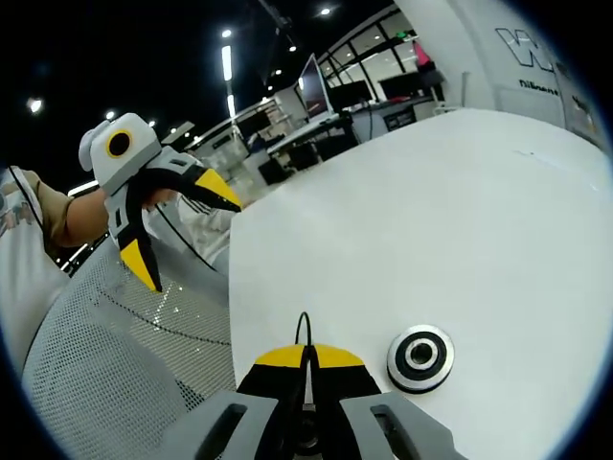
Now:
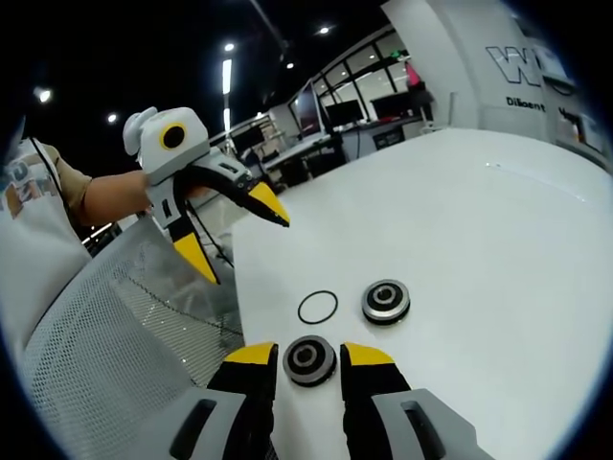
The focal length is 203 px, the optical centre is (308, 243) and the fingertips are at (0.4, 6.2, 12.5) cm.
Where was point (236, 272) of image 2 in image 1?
[229, 278]
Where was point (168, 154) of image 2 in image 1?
[117, 163]
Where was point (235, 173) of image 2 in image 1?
[183, 167]
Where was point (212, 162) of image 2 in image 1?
[162, 161]
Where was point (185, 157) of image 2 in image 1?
[135, 162]
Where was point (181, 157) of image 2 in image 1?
[131, 163]
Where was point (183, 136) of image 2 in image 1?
[128, 142]
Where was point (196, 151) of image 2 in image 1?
[146, 154]
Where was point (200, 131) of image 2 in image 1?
[147, 134]
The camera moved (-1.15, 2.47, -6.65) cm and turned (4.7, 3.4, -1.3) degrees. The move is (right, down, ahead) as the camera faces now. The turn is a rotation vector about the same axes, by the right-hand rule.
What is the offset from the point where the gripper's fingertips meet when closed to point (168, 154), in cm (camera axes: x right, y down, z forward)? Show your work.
Same point in image 1: (117, 163)
Lens distortion: too large to triangulate
Depth ≈ 14.4 cm
Right of the camera ≈ -13.3 cm
Down from the camera ≈ -8.4 cm
From the fingertips = (right, down, depth) - fingertips = (-13.3, -8.4, 14.4) - (0.4, 6.2, 12.5) = (-13.7, -14.6, 1.9) cm
Between the fingers? no
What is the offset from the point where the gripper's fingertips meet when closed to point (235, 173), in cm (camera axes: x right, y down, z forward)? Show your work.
Same point in image 1: (183, 167)
Lens distortion: too large to triangulate
Depth ≈ 18.4 cm
Right of the camera ≈ -7.3 cm
Down from the camera ≈ -6.9 cm
From the fingertips = (right, down, depth) - fingertips = (-7.3, -6.9, 18.4) - (0.4, 6.2, 12.5) = (-7.7, -13.1, 5.9) cm
Between the fingers? no
